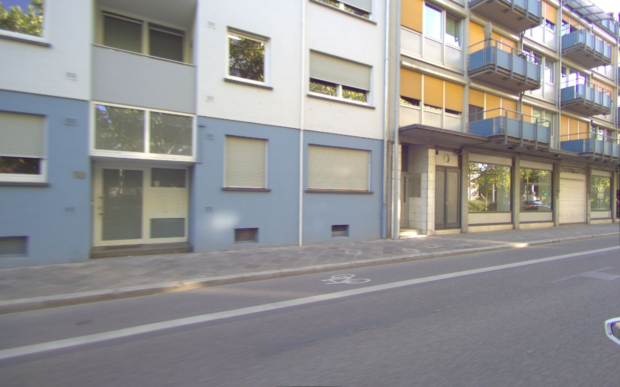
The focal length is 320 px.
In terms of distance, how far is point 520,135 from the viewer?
516 inches

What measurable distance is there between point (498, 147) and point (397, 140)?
6331 millimetres

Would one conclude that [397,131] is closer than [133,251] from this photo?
No

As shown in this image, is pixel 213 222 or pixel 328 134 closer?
pixel 213 222

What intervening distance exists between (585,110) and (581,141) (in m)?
3.70

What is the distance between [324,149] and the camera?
1002 cm

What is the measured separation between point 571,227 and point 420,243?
10.7 m

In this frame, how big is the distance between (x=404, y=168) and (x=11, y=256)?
11956mm

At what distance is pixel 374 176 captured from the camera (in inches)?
430

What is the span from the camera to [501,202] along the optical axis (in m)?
15.7

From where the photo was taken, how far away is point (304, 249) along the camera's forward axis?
8834mm

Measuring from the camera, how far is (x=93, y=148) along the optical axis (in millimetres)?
7035

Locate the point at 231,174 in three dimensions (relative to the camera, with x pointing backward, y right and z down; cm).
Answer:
(-852, -217, -54)

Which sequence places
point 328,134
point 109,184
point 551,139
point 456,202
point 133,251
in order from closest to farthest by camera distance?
point 133,251 → point 109,184 → point 328,134 → point 456,202 → point 551,139

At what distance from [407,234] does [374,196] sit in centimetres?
212

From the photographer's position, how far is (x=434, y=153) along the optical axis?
1267 cm

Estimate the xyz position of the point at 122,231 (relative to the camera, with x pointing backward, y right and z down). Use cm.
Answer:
(-825, -492, 90)

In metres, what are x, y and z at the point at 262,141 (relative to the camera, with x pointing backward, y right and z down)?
(-8.99, -1.42, -1.47)

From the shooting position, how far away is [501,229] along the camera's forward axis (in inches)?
560

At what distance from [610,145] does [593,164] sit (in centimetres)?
261

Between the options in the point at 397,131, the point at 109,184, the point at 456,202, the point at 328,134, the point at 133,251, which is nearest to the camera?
the point at 133,251

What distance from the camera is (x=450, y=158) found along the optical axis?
13.2 meters

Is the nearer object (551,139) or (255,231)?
(255,231)
